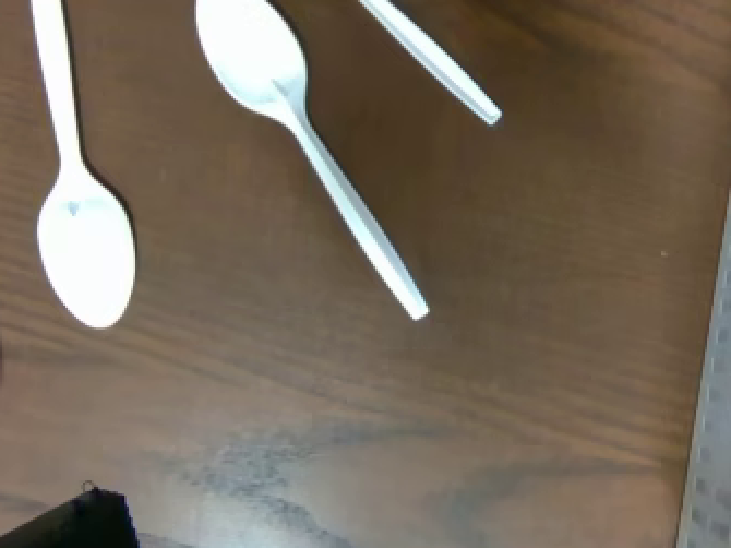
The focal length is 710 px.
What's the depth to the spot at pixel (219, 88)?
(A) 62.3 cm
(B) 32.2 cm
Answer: B
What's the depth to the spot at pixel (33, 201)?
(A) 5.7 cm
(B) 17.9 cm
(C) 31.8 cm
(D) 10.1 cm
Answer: C
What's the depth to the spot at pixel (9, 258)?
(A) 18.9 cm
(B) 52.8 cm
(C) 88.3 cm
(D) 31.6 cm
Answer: D
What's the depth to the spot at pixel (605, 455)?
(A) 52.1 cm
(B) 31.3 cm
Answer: B
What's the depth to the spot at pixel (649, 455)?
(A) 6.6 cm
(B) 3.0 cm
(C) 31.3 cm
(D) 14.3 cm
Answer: C
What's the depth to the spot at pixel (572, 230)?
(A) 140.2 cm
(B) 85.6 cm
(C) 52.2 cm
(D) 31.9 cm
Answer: D
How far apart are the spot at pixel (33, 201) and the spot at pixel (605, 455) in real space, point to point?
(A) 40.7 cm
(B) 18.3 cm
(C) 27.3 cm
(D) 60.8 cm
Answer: C
